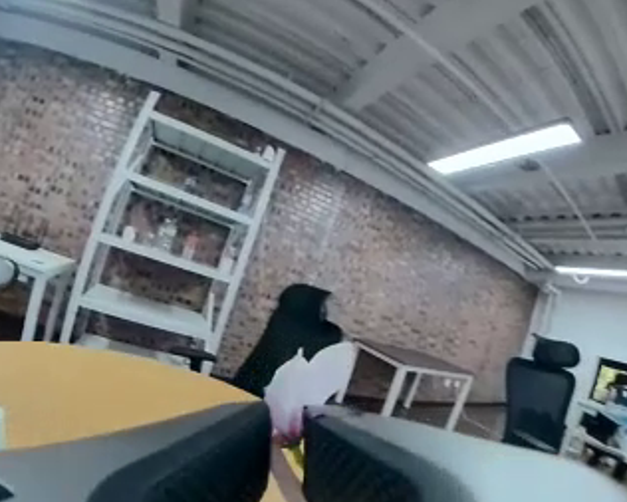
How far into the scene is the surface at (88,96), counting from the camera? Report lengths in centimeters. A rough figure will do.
I'd estimate 196 cm.
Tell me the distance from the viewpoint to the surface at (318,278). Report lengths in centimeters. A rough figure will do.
Somewhere near 290 cm.
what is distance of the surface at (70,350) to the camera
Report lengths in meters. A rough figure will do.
0.63 m from the camera.
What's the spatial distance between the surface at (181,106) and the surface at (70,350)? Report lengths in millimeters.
roughly 2320 mm
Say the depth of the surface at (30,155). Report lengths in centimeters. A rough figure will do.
Its depth is about 177 cm.
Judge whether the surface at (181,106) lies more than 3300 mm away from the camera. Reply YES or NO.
NO
